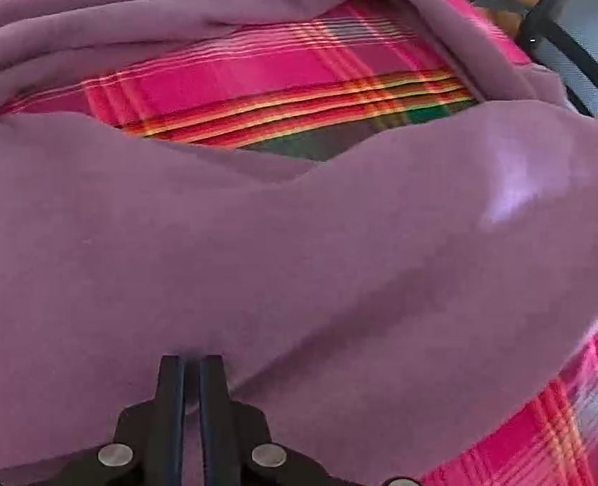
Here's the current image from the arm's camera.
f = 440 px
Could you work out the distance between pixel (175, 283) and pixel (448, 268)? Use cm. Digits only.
11.2

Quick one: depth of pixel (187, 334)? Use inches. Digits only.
5.2

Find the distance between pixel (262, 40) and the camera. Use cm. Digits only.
24.6

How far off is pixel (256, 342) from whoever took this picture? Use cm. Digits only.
14.0

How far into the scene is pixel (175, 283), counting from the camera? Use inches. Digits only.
5.4

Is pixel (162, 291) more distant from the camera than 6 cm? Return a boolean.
True

